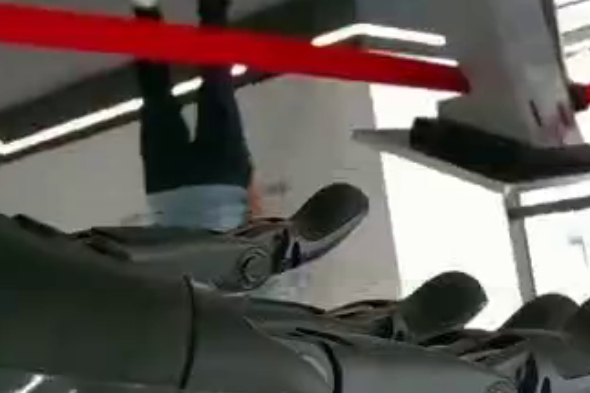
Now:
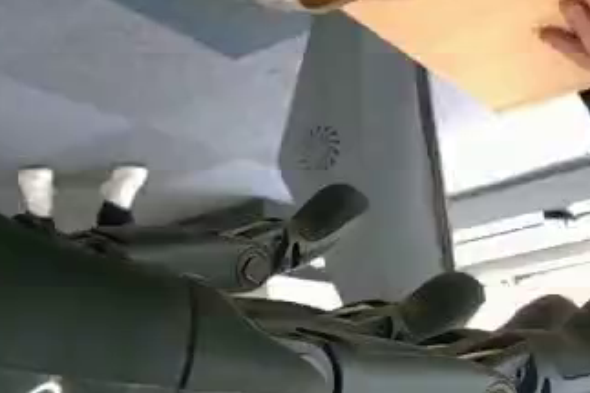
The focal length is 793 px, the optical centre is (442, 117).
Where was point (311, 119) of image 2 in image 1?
out of view
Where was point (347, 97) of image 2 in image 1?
out of view
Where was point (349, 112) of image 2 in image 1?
out of view
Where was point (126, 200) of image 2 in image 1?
out of view
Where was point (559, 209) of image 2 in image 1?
out of view
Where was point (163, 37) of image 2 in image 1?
out of view
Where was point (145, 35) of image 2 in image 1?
out of view
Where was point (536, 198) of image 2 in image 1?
out of view
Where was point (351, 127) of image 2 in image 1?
out of view
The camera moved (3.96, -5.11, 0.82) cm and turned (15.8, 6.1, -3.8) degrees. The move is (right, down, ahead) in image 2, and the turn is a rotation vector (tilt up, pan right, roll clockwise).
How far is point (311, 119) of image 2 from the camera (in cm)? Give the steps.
Match in image 1: out of view, so can't triangulate
Depth ≈ 148.4 cm
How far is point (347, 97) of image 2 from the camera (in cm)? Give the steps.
Match in image 1: out of view, so can't triangulate
Depth ≈ 146.7 cm
